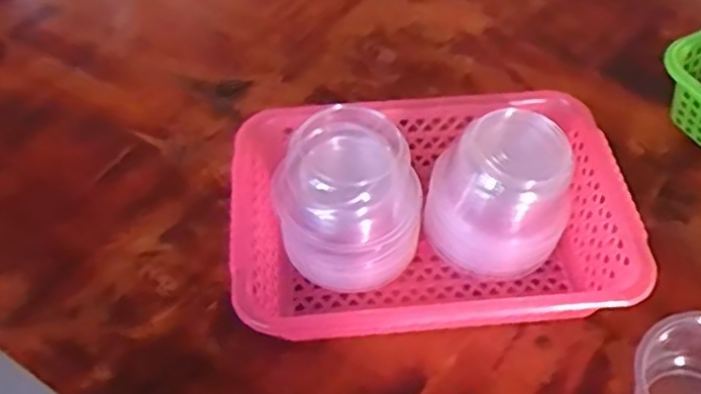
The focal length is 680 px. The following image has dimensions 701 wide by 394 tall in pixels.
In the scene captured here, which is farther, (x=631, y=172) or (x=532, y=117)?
(x=631, y=172)

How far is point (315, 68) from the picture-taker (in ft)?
2.471

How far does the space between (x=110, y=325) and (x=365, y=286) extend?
214 millimetres

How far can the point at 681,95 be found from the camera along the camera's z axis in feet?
2.116

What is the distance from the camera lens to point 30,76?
758mm

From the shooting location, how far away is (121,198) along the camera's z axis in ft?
2.129

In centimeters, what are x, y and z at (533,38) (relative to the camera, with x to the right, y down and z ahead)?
(21.1, -18.2, 78.3)

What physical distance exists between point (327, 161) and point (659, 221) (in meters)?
0.309

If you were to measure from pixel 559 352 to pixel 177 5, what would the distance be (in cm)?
60.0

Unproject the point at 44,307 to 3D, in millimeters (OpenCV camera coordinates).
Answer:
(-259, 94, 578)

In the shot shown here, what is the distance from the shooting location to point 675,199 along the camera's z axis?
2.072 feet

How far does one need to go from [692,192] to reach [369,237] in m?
0.326

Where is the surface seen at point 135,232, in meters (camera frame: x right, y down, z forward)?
(-0.197, 0.033, 0.626)

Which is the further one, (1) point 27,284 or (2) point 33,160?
(2) point 33,160

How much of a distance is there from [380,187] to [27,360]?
1.042 feet

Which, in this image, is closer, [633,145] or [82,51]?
[633,145]

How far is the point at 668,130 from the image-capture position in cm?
68.2

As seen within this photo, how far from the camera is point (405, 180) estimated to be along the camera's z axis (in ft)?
1.765

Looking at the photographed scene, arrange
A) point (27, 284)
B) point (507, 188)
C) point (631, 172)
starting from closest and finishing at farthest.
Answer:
point (507, 188)
point (27, 284)
point (631, 172)

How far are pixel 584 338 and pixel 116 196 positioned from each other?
438mm

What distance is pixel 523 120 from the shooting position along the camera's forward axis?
540mm

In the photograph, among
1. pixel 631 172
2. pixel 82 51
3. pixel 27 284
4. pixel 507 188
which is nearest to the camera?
pixel 507 188

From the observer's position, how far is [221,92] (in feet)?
2.433
